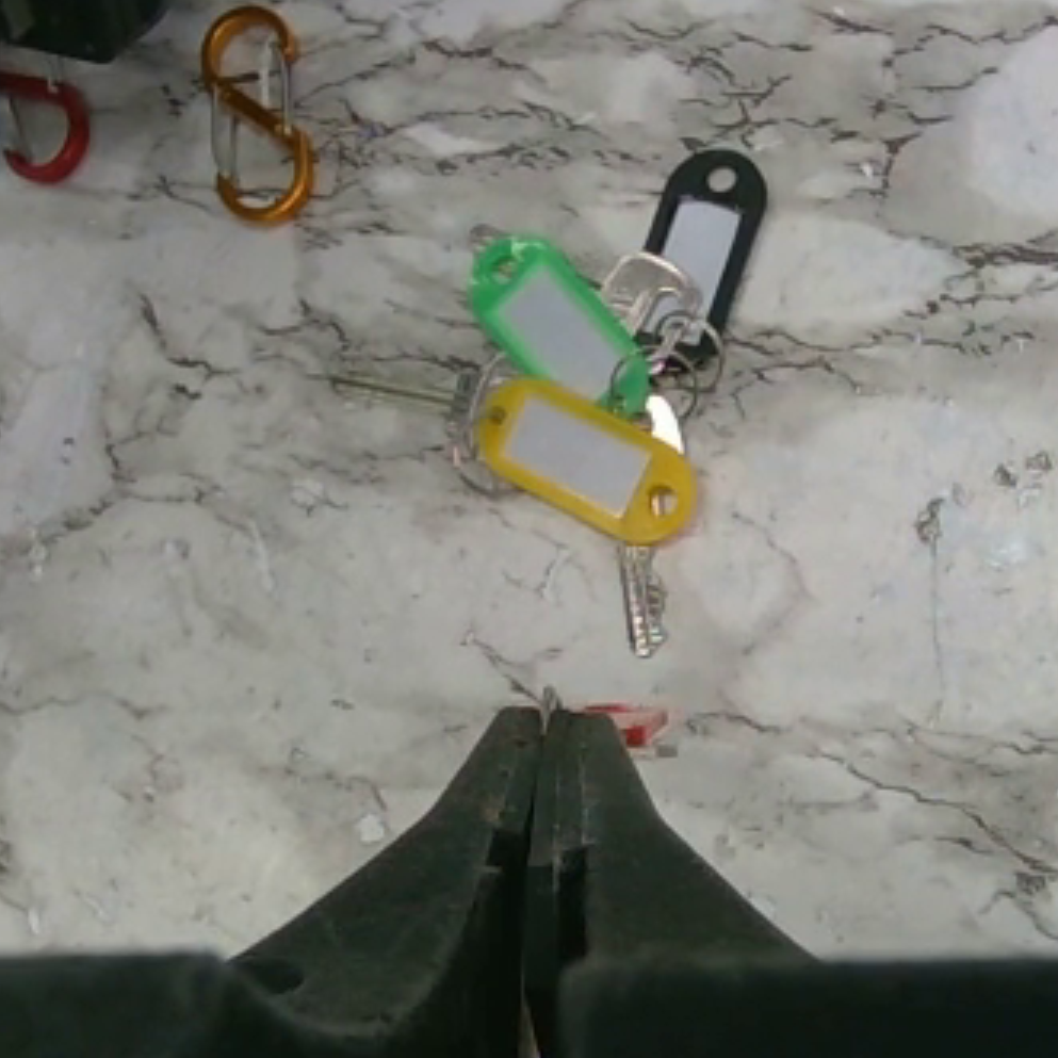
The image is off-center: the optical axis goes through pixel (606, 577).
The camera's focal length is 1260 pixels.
Input: Please provide the camera-relative position of the green tag as an (x, y, z) triple in millimeters, using the convention x right, y down, z forward.
Output: [-12, -54, 263]
